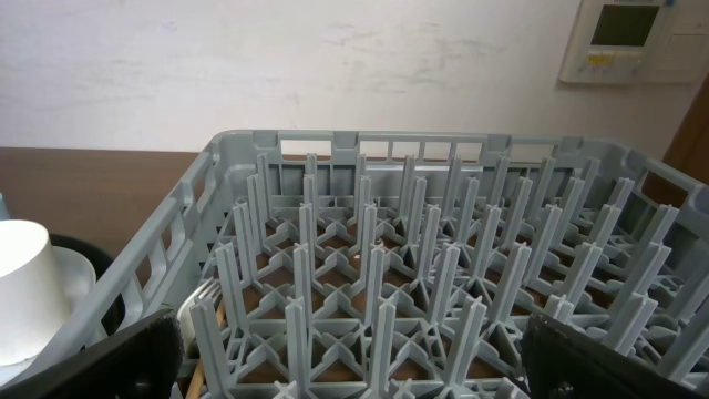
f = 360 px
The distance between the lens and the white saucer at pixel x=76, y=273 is 32.7 cm.
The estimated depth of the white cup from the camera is 25.1 cm.
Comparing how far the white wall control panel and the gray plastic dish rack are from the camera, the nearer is the gray plastic dish rack.
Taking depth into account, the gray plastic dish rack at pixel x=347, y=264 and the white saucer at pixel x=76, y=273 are 25.0 cm apart.
